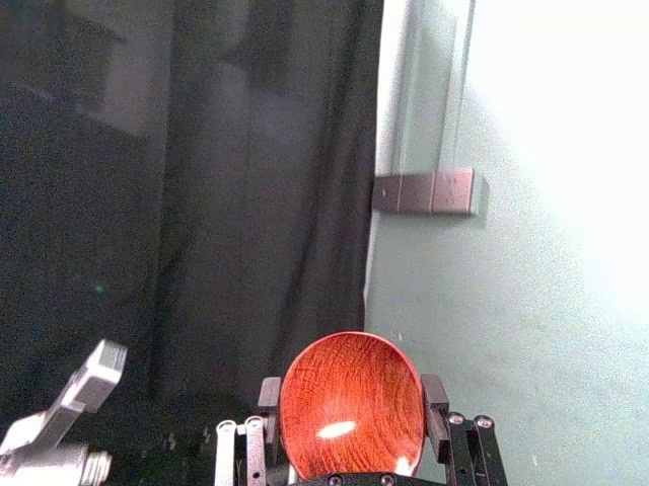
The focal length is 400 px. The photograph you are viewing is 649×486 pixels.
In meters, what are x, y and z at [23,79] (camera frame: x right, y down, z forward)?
(-0.469, -0.258, 0.619)

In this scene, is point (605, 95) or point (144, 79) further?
point (144, 79)

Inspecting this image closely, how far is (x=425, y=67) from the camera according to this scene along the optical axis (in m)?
0.884

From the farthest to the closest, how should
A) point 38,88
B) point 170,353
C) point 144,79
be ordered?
point 170,353 → point 144,79 → point 38,88

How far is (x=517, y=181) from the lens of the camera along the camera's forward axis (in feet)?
2.419

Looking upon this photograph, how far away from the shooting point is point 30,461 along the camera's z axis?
34.2 cm

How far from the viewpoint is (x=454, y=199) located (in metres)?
0.785

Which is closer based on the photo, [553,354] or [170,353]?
[553,354]

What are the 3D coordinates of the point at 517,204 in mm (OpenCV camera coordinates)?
(359, -74, 736)

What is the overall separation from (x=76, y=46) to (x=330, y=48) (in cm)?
48.8

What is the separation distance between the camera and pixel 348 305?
97.2 centimetres

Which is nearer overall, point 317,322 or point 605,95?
point 605,95

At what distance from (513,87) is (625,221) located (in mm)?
312

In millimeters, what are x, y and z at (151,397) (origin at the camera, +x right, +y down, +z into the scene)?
(-335, 299, 771)

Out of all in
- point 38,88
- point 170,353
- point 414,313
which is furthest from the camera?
point 414,313

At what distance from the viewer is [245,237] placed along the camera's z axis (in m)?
0.832

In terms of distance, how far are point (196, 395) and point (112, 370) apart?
0.531m

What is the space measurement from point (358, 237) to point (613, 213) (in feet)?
1.629

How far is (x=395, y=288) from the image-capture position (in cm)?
93.6

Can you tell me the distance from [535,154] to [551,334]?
1.053 ft

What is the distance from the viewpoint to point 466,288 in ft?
2.643

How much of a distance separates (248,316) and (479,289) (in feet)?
1.564

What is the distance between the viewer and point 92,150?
0.675 metres
